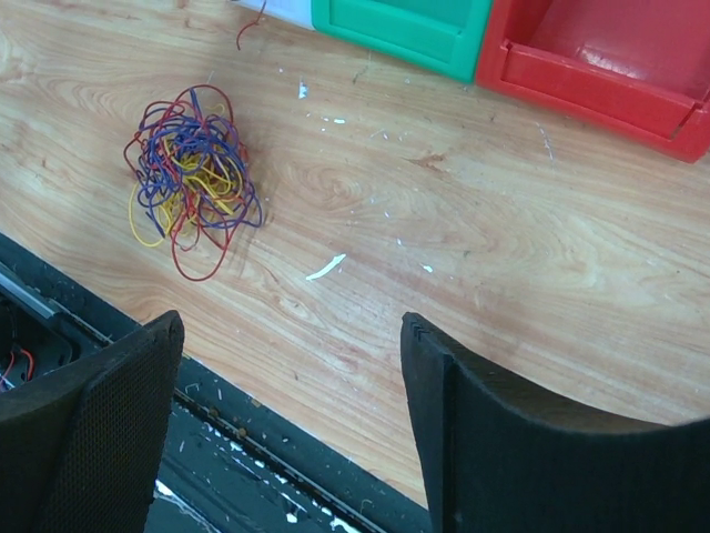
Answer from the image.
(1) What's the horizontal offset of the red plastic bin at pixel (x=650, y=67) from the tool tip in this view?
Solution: right: 0.195 m
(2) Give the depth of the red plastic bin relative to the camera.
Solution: about 0.265 m
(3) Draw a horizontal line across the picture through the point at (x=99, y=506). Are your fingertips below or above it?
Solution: above
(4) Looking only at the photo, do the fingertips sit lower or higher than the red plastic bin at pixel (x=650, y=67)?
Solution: lower
